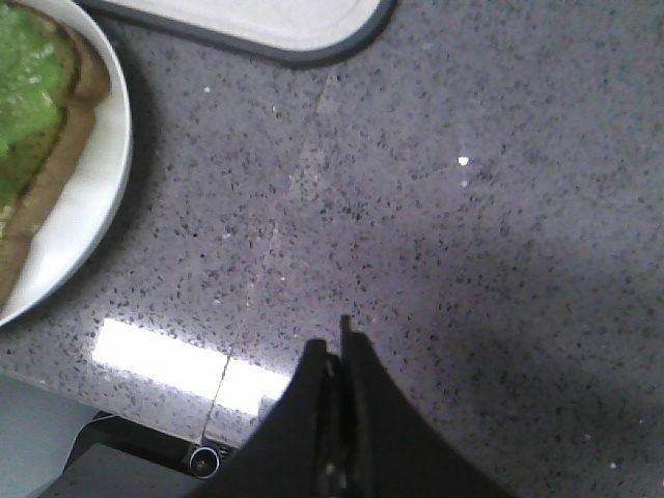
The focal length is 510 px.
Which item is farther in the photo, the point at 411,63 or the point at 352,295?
the point at 411,63

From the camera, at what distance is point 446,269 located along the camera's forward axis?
0.727ft

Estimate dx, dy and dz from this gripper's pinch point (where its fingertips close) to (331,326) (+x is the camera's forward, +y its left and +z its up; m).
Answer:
(0.104, 0.002, -0.007)

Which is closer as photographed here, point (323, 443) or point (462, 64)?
point (323, 443)

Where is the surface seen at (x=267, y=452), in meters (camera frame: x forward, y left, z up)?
(0.071, 0.009, -0.030)

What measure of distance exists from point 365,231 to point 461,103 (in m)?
0.075

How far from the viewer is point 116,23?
259 mm

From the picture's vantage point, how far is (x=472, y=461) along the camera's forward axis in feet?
0.674

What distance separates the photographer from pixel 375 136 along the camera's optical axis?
0.776 ft

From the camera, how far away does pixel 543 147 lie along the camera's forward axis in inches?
9.02

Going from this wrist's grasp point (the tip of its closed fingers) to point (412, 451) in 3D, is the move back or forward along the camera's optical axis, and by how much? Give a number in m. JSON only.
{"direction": "back", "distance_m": 0.046}

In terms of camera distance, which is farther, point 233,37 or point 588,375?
point 233,37

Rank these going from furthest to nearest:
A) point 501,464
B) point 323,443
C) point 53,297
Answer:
point 53,297, point 501,464, point 323,443

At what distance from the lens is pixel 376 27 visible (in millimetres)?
241

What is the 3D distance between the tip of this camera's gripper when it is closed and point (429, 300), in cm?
11.0

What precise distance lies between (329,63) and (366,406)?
19.6 cm

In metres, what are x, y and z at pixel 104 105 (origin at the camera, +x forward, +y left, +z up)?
(0.241, 0.105, 0.062)

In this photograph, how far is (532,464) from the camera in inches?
8.01

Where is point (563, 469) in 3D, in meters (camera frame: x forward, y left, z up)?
(0.202, -0.092, -0.091)

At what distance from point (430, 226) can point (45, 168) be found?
169 mm

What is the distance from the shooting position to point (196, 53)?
25.2 cm

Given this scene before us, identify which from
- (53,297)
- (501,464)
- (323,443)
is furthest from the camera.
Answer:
(53,297)

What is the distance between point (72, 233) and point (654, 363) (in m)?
0.252

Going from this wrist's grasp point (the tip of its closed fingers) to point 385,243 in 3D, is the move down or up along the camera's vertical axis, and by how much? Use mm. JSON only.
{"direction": "up", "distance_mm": 29}

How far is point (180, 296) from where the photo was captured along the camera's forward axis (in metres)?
0.228

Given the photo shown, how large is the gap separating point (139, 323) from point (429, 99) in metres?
0.166

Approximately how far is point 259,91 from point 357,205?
0.242 feet
